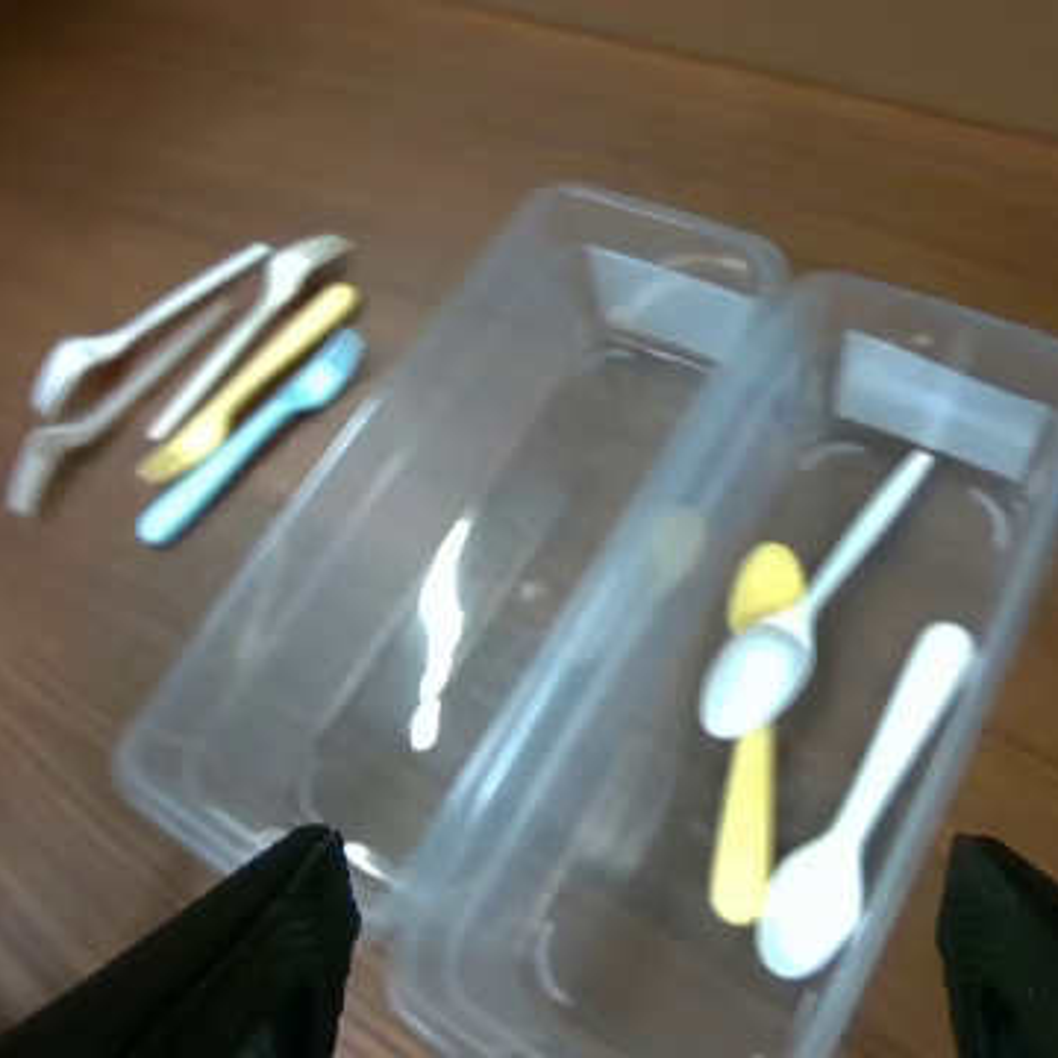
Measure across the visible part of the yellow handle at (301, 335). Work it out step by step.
True size ≈ 10.7 cm
Edge pixels: (221, 416), (352, 285)
Size in pixels = √((352 − 221)² + (416 − 285)²) = 185 px
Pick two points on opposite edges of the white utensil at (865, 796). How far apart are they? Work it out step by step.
True size ≈ 15.8 cm
Edge pixels: (777, 974), (952, 624)
Size in pixels = √((952 − 777)² + (974 − 624)²) = 391 px
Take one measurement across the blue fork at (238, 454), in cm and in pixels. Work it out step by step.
True size ≈ 15.8 cm
Edge pixels: (144, 540), (361, 342)
Size in pixels = √((361 − 144)² + (540 − 342)²) = 294 px
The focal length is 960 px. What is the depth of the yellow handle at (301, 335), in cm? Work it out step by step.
Distance from the camera = focal length × true size ÷ size in pixels = 960 × 10.7 ÷ 185 = 55.5 cm
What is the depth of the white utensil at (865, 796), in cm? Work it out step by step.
Distance from the camera = focal length × true size ÷ size in pixels = 960 × 15.8 ÷ 391 = 38.8 cm
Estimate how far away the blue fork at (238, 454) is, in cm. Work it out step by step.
Distance from the camera = focal length × true size ÷ size in pixels = 960 × 15.8 ÷ 294 = 51.6 cm
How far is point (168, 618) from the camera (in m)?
0.485
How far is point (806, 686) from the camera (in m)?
0.413
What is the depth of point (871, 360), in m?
0.418
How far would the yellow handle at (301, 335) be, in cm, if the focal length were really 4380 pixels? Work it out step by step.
Distance from the camera = focal length × true size ÷ size in pixels = 4380 × 10.7 ÷ 185 = 253.3 cm
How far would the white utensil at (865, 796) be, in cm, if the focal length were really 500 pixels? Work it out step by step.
Distance from the camera = focal length × true size ÷ size in pixels = 500 × 15.8 ÷ 391 = 20.2 cm
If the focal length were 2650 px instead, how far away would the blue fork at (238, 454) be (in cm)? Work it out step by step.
Distance from the camera = focal length × true size ÷ size in pixels = 2650 × 15.8 ÷ 294 = 142.4 cm
